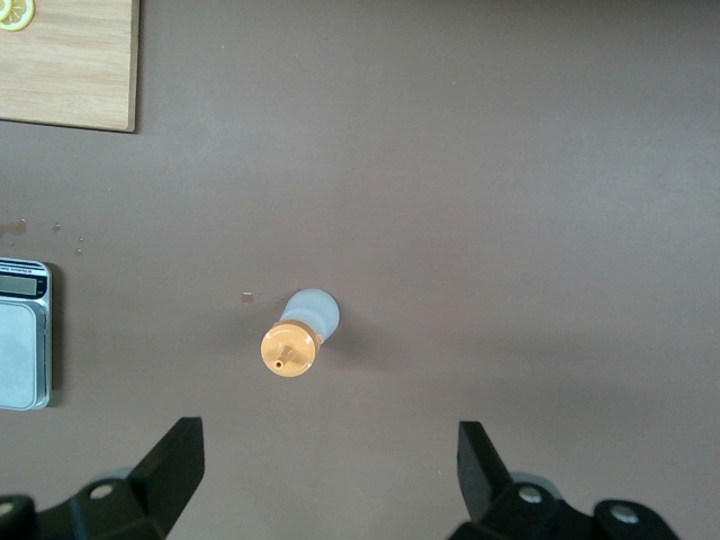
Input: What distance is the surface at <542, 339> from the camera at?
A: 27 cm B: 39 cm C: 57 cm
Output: C
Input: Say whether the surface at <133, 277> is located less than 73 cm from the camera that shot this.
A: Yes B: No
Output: A
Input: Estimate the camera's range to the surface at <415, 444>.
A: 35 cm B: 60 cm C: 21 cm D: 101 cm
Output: B
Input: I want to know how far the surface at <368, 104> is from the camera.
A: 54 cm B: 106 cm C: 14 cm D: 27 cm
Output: A
